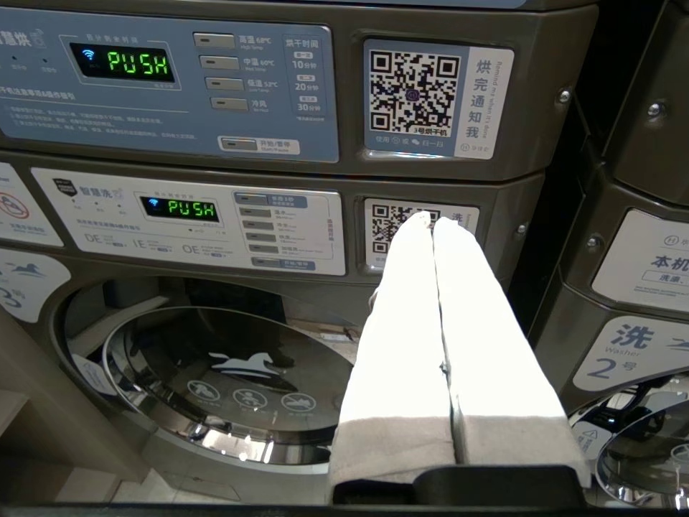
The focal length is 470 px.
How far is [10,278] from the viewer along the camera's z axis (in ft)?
1.964

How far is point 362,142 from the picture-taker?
0.362 m

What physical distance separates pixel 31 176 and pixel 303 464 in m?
0.623

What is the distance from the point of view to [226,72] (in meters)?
0.334

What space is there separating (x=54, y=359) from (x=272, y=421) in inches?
13.45

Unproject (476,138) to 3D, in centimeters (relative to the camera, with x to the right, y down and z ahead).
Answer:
(9.9, -8.9, 34.6)

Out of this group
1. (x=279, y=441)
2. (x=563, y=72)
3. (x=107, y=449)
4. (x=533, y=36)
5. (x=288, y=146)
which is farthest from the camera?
(x=107, y=449)

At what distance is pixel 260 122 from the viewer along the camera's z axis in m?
0.358

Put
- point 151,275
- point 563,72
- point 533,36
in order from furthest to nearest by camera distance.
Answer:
point 151,275 > point 563,72 > point 533,36

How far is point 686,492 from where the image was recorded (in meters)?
0.703

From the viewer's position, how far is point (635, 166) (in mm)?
351

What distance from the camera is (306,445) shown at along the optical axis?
0.827m

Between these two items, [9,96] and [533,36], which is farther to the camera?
[9,96]

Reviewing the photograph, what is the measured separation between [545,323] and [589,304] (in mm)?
72

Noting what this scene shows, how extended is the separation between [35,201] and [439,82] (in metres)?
0.396

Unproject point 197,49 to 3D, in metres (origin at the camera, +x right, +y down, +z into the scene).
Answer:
(-0.097, -0.139, 0.326)

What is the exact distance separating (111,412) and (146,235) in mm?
529

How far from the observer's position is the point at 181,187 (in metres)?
0.420

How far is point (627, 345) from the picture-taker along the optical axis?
1.556 ft

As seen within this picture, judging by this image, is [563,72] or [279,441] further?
[279,441]

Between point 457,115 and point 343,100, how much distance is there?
0.271 feet

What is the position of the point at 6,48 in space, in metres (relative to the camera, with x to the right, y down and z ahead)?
(-0.237, -0.148, 0.358)

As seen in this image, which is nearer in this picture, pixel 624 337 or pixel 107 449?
pixel 624 337
